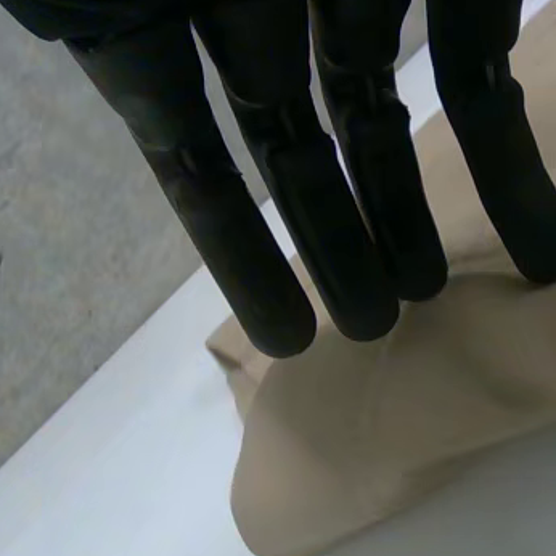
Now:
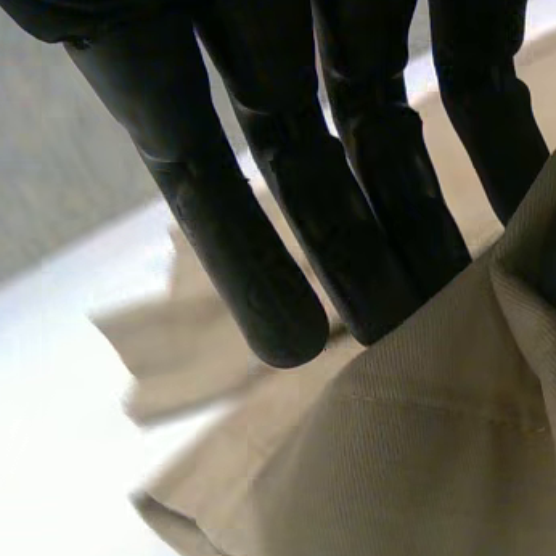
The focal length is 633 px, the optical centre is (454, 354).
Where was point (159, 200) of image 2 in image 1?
[139, 333]
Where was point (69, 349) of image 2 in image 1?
out of view
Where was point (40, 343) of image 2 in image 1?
out of view
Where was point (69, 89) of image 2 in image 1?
out of view
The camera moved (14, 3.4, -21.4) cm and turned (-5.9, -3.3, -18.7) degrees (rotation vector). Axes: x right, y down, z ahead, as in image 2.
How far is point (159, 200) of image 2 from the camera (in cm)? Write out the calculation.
Same point in image 1: (139, 333)
Lens distortion: small
Corrected for the turn = (139, 333) rotated by (5.9, 3.3, 18.7) degrees = (211, 176)
Disparity in x = 211 - 159 = 52 px
Pixels from centre = 211 - 454 = -243 px
Depth = (focal length · move right - pixels from centre · move ahead) / disparity = (633 · 14 - (-243) · (-21.4)) / 52 = (8862 - 5200.2) / 52 = 3661.8 / 52 = 70.4 cm
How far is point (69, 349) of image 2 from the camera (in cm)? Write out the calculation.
Same point in image 1: out of view, so can't triangulate
Estimated depth ≈ 45.3 cm
